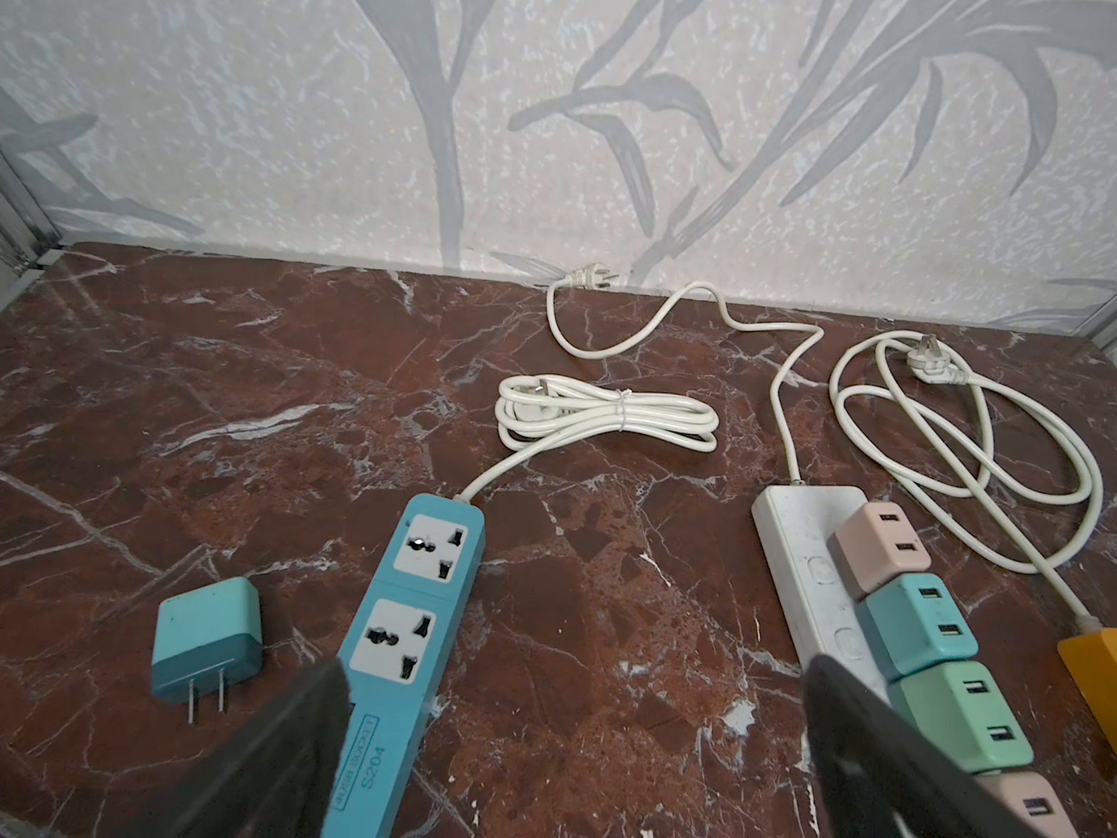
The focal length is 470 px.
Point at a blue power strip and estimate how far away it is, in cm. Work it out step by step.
Pixel: (403, 630)
Edges: (339, 652), (439, 685)
Size in pixels = √((439 - 339)² + (685 - 652)²) = 105 px
Physical size ≈ 5.3 cm
Distance from the camera = focal length × physical size / size in pixels = 470 × 5.3 / 105 = 23.7 cm
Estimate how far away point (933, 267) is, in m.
0.546
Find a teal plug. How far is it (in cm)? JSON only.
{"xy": [207, 635], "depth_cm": 23.8}
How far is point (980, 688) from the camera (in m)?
0.229
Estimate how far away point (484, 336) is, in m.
0.433
